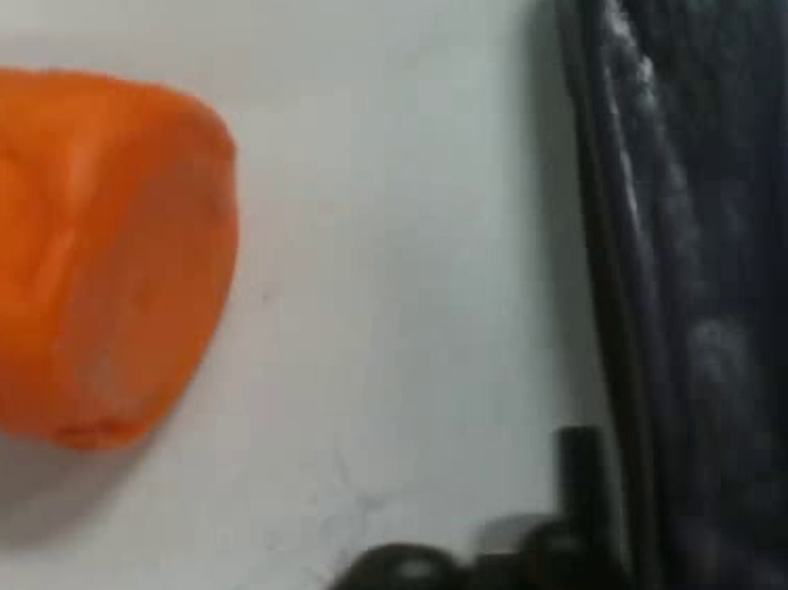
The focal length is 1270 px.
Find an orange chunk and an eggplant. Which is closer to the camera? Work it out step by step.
Orange chunk: pixel (49, 250), depth: about 17.8 cm
Eggplant: pixel (702, 206), depth: about 21.3 cm
Comparison: 17.8 < 21.3
Answer: orange chunk
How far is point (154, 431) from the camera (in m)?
0.23
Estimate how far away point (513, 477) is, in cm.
23.3
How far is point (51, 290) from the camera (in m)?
0.18
